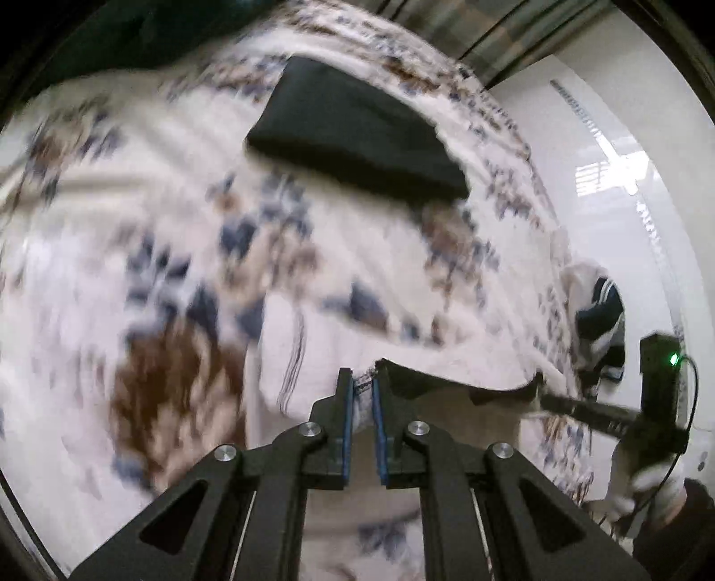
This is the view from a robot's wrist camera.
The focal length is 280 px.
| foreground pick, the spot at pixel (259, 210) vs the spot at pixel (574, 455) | the spot at pixel (259, 210) |
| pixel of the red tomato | not in view |
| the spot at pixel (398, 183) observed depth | 33 cm |
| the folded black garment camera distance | 30 cm |
